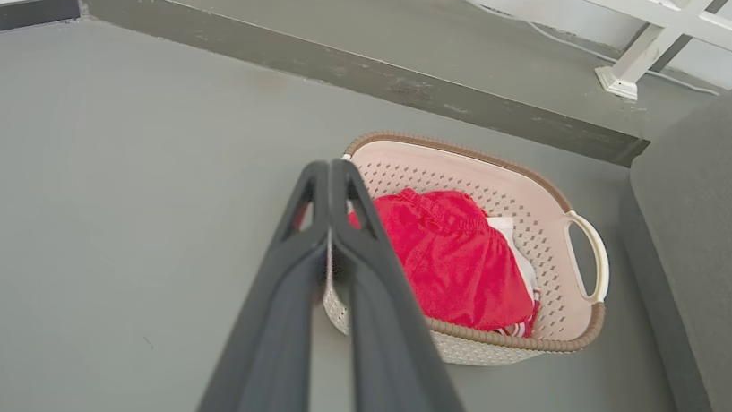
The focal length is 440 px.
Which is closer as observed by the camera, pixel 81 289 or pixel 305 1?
pixel 81 289

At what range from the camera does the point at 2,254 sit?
0.435 meters

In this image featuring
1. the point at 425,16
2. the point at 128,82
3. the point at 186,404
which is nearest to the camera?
the point at 186,404

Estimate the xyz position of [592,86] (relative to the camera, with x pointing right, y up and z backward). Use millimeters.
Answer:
(445, 238, -885)

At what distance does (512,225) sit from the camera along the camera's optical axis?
1.991ft

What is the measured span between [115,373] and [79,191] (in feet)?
0.745

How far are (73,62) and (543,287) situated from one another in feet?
2.397

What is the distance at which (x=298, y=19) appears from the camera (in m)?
0.714

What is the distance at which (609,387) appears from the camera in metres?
0.589

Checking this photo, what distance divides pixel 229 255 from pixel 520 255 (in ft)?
1.198

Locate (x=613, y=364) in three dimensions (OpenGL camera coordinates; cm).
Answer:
(31.0, -19.9, -60.9)

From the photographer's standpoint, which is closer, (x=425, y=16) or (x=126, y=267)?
(x=126, y=267)

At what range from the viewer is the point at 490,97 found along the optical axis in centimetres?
76.3

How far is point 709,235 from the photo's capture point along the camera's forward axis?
540 mm

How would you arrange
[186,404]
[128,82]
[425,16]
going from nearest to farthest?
[186,404] → [128,82] → [425,16]

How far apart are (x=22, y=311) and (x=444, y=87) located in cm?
66.6

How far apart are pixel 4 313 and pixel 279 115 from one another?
1.433 ft

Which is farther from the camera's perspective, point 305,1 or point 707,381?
point 305,1

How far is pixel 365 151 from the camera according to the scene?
1.687 feet

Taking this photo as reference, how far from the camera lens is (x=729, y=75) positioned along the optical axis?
1.067 m

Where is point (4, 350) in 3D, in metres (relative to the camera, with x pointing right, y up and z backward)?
(-0.349, -0.143, -0.395)

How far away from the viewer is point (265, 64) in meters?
0.724

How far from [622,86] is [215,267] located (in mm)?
842
